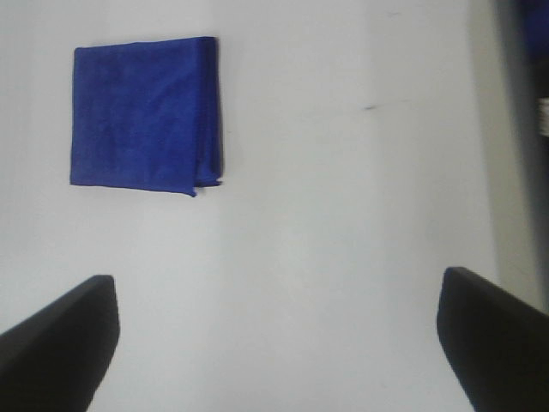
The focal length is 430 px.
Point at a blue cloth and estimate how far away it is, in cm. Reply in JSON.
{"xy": [146, 98], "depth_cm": 45.3}
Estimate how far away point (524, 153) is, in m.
0.305
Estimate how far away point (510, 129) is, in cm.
36.2
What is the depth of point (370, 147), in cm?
39.5
